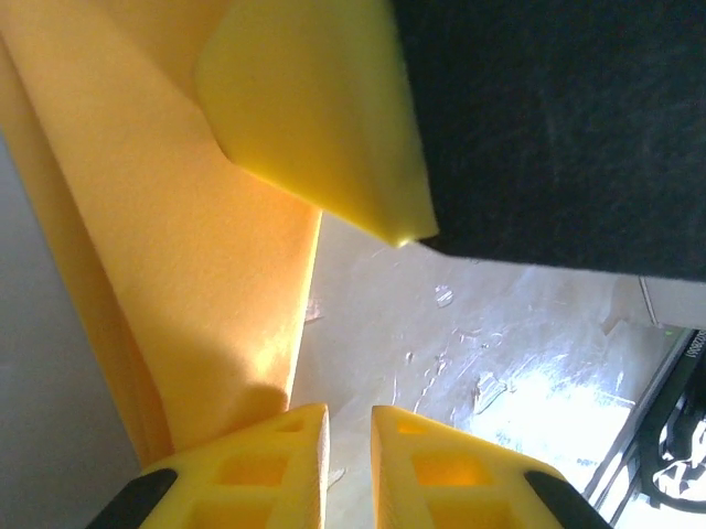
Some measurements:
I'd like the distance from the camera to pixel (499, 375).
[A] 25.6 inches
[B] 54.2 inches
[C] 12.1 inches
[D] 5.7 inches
[D] 5.7 inches
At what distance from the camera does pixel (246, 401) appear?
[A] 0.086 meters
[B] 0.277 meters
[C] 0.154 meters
[A] 0.086 meters
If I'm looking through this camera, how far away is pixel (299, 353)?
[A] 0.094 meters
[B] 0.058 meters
[A] 0.094 meters
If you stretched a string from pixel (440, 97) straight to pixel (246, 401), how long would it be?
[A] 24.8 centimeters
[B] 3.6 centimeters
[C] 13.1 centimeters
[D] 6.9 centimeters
[D] 6.9 centimeters
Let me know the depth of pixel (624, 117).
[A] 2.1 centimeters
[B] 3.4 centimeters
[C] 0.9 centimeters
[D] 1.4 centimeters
[B] 3.4 centimeters
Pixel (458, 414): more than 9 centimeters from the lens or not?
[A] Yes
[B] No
[A] Yes
